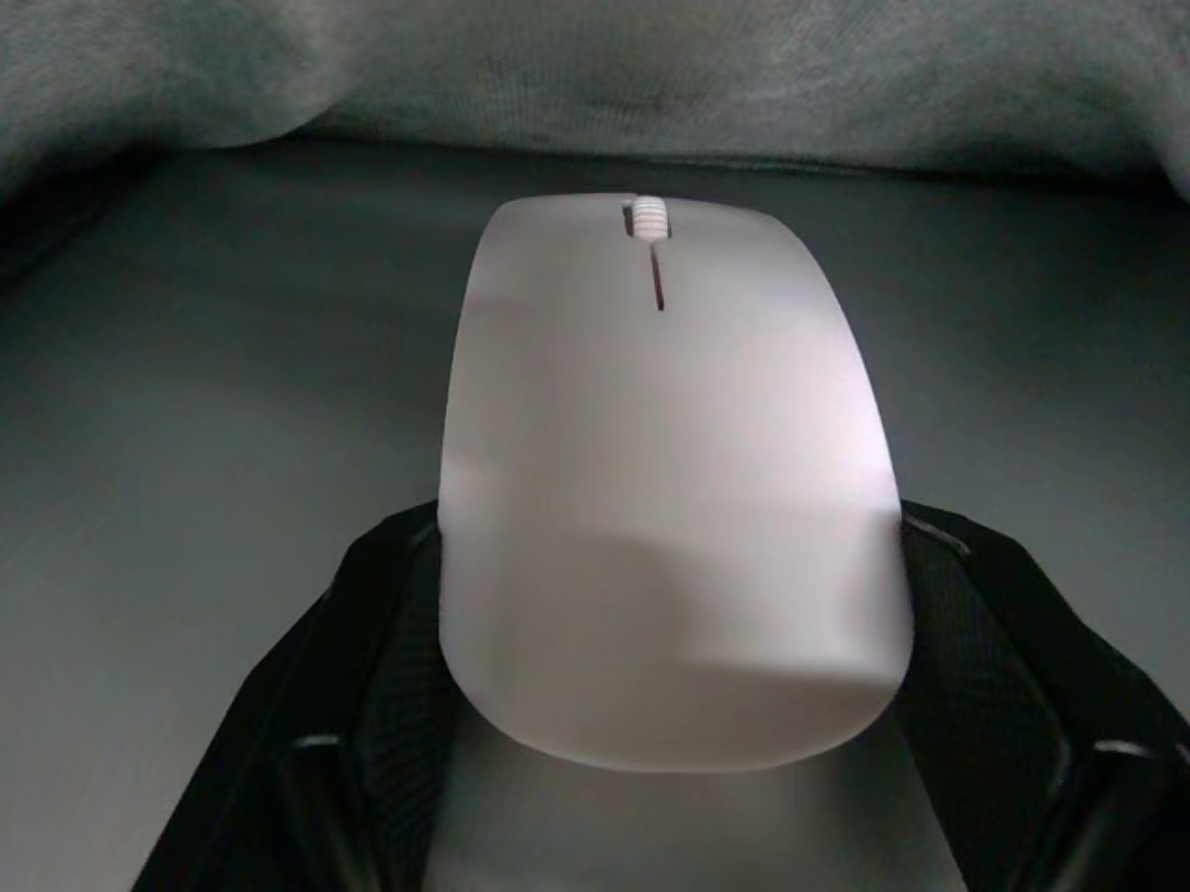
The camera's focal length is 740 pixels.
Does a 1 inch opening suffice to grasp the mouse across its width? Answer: No.
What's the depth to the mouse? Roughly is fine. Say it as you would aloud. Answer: Three inches.
